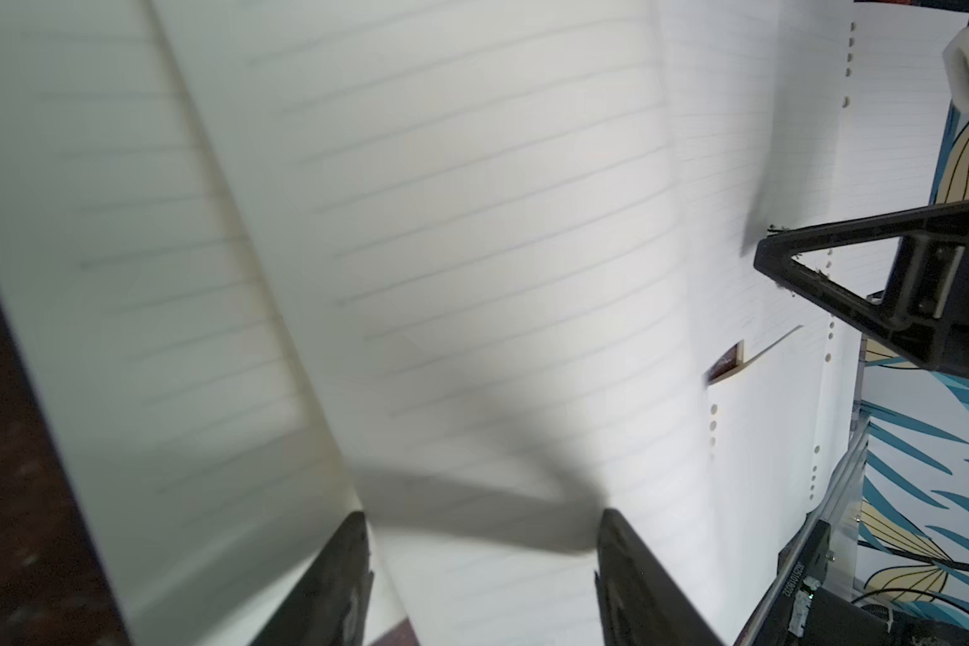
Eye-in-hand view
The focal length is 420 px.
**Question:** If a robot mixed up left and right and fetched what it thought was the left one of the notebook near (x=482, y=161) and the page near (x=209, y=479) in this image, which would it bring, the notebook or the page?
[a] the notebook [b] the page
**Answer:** a

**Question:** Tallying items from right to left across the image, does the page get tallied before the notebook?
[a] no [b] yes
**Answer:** a

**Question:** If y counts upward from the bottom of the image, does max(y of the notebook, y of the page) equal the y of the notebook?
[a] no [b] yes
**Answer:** b

